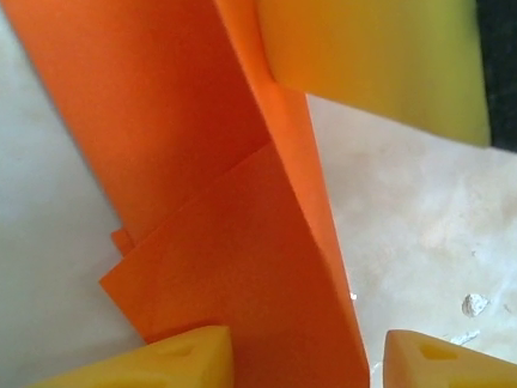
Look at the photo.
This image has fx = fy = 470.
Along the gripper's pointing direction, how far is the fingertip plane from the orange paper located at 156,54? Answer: Around 1.5 centimeters.
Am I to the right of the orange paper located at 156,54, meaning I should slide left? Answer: Yes.
